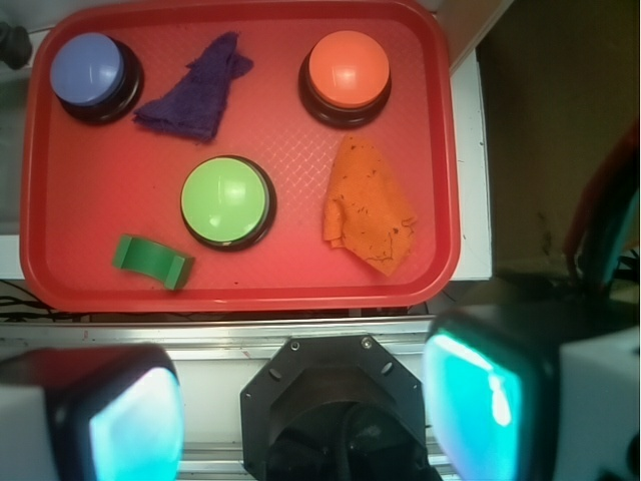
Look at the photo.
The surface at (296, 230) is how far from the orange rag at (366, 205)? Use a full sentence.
Taking depth into account, the orange rag at (366, 205) and the surface at (296, 230) are 0.069 m apart.
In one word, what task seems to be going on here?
Sorting
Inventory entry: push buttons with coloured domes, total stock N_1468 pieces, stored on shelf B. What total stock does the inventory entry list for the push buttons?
The entry lists a total stock of N_1468 pieces.
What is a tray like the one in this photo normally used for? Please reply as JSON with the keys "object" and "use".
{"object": "tray", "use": "carrying or holding items"}
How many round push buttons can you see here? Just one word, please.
Three
